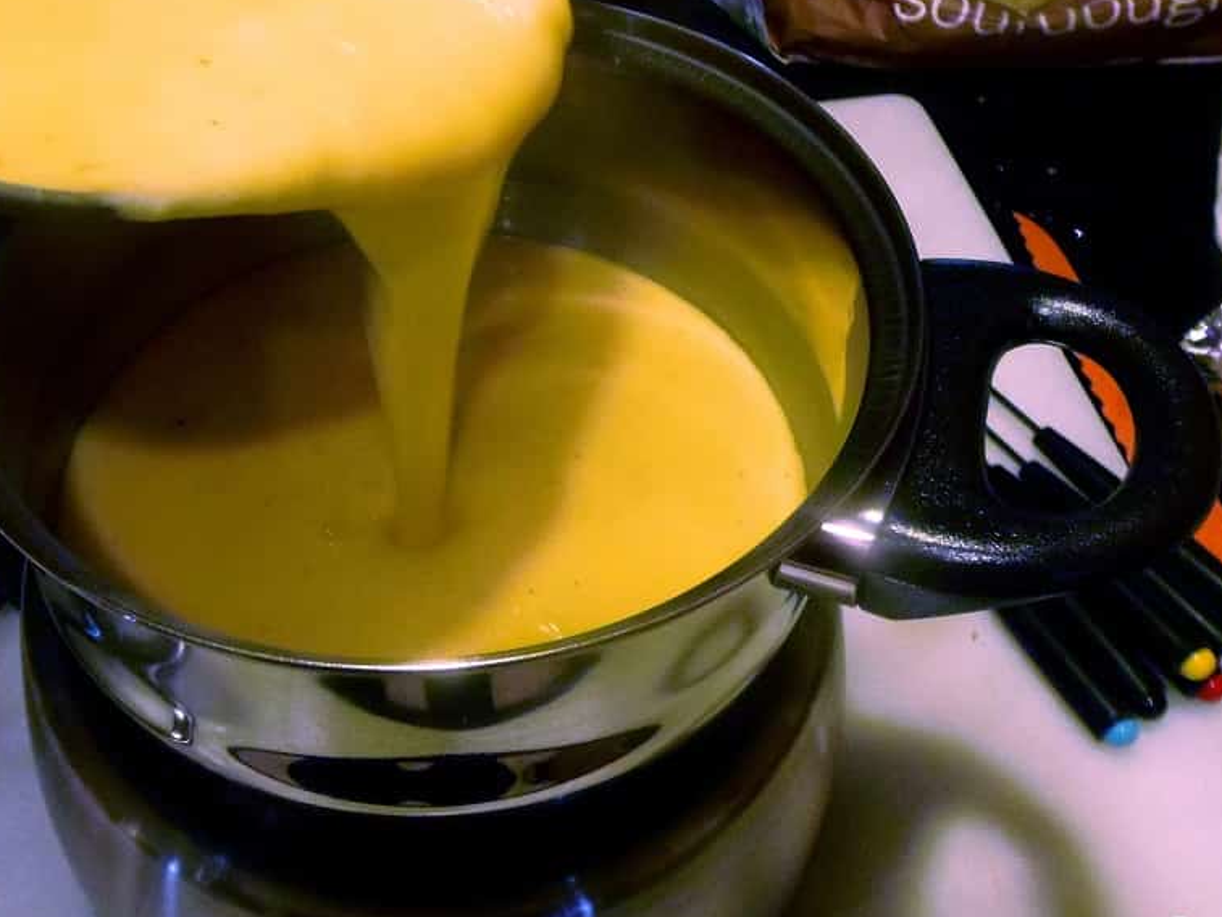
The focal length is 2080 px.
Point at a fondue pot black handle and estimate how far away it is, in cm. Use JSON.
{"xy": [949, 459], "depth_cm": 36.1}
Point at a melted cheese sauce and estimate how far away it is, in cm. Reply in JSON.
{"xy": [531, 475], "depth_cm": 48.8}
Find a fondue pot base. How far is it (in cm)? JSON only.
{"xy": [443, 896], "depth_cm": 38.6}
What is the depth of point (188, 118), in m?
0.348
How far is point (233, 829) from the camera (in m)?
0.394
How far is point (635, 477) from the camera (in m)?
0.487
